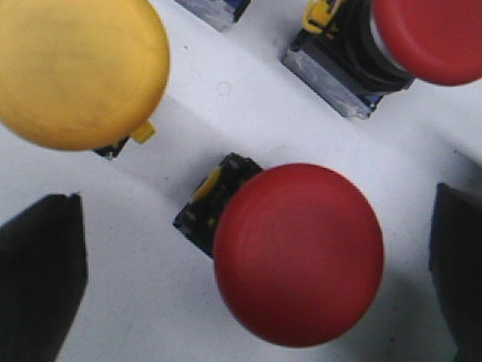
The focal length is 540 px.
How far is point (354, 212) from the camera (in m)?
0.119
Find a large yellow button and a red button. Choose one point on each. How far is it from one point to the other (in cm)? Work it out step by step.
Large yellow button: at (71, 44), depth ≈ 10.9 cm
Red button: at (297, 252), depth ≈ 11.5 cm
Gap in the image plane ≈ 6.3 cm
Depth gap = 11.5 - 10.9 = 0.6 cm
Distance = √(gap in the image plane² + depth gap²) = √(6.3² + 0.6²) = 6.3 cm
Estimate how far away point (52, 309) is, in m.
0.093
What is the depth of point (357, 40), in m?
0.153
